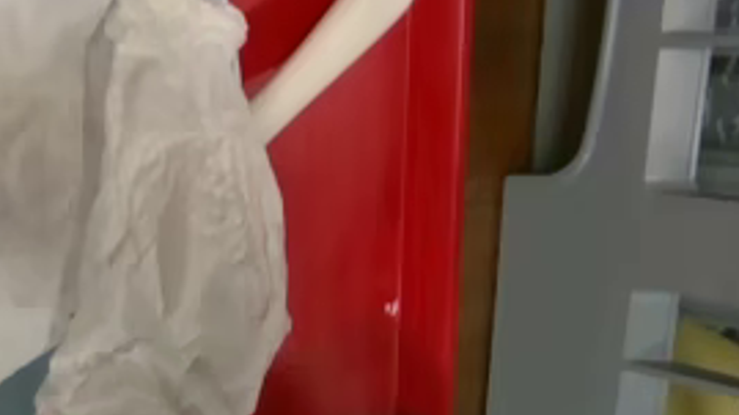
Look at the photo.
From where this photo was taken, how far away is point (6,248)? 14.4 cm.
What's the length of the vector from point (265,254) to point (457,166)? 12.0 cm.
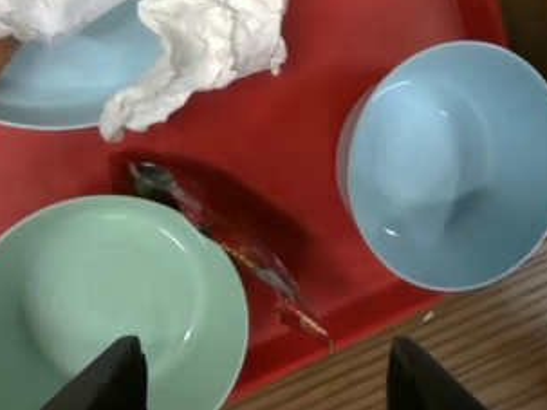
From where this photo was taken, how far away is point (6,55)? 23.5 cm.
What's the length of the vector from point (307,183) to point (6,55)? 15.5 cm.
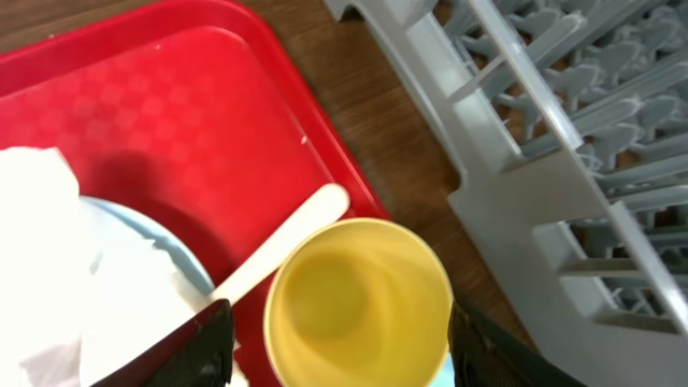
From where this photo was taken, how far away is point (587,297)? 19.0 cm.
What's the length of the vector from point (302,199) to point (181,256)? 7.8 cm.
